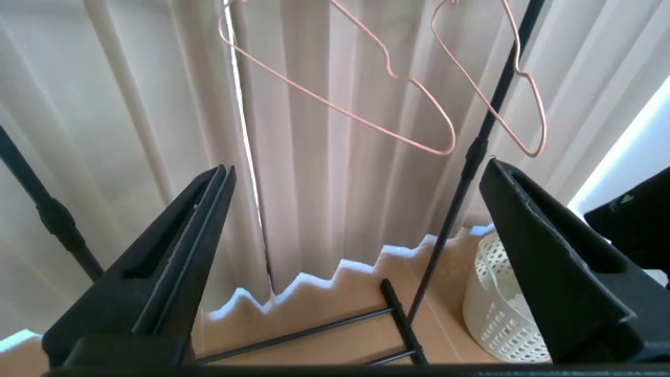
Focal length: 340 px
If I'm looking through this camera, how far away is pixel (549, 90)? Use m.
Depth: 1.090 m.
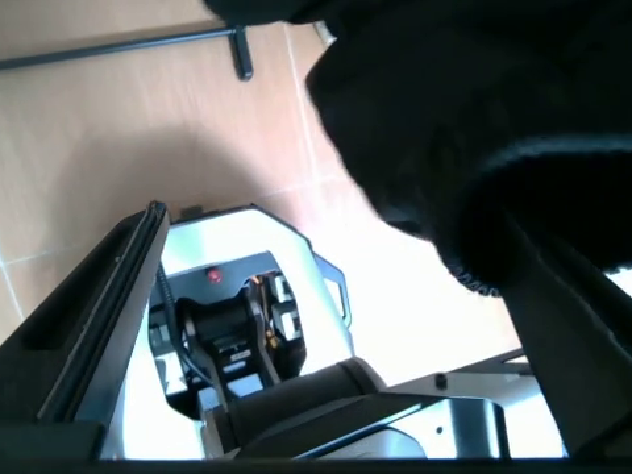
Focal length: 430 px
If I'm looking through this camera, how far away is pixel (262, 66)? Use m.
Depth: 1.194 m.
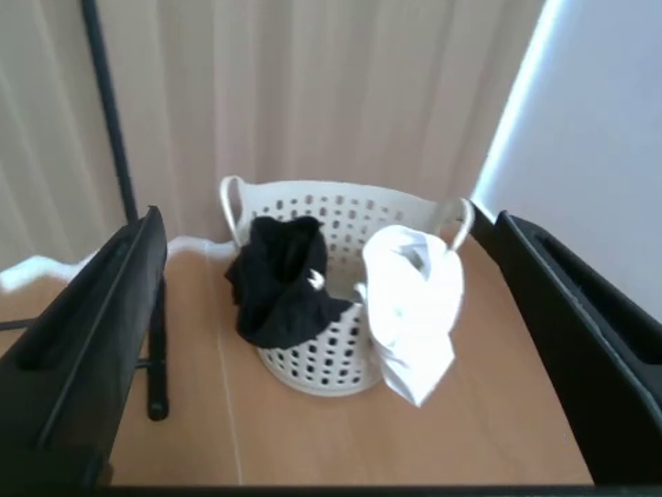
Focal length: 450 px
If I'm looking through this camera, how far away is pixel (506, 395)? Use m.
Depth: 1.026 m.
